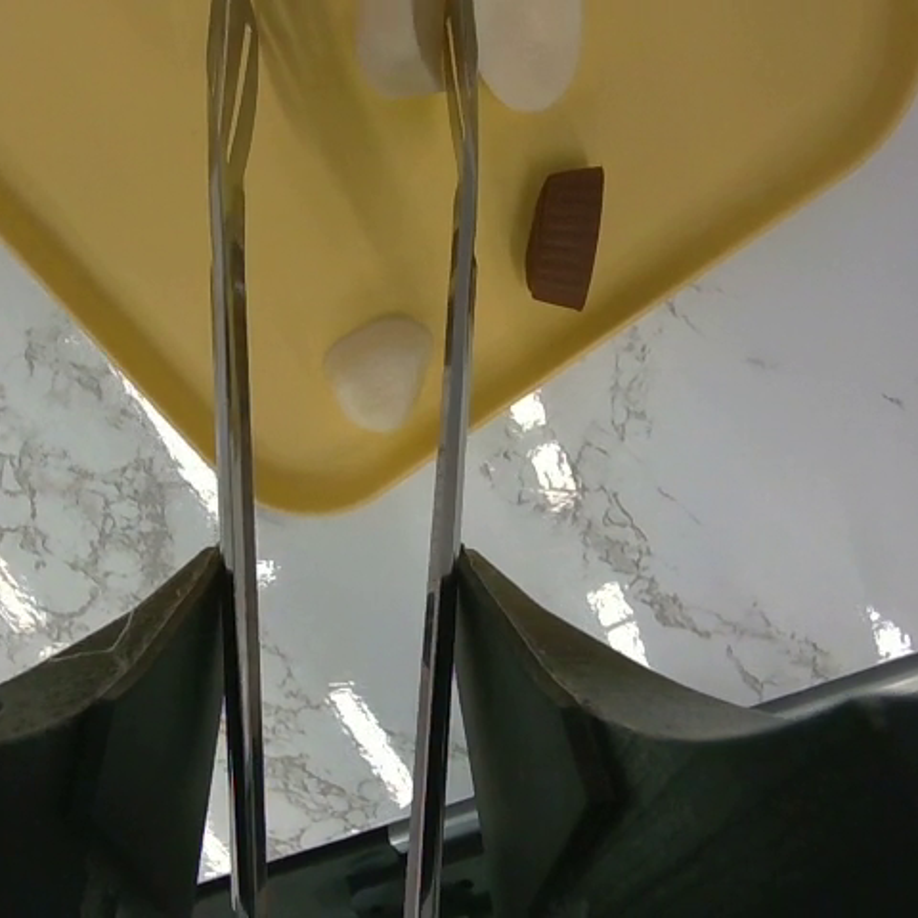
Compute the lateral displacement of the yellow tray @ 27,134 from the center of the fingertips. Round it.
Left 3 inches.
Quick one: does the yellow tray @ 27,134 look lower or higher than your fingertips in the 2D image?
Higher.
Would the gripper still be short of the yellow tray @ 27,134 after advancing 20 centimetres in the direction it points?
No.
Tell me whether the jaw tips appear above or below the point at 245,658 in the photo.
Above.
